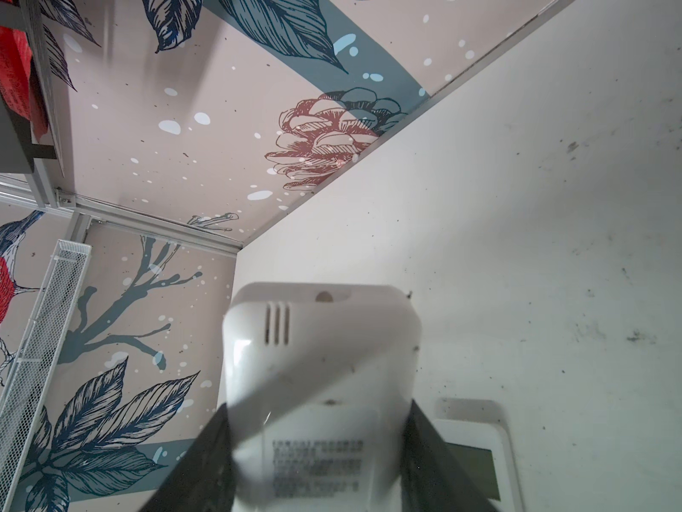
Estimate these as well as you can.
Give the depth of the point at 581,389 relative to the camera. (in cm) 19.1 centimetres
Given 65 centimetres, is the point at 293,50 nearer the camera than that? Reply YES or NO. YES
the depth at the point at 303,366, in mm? 72 millimetres
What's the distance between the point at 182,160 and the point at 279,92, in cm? 24.3 centimetres
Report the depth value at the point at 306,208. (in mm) 519 millimetres
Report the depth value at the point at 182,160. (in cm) 49.6 centimetres
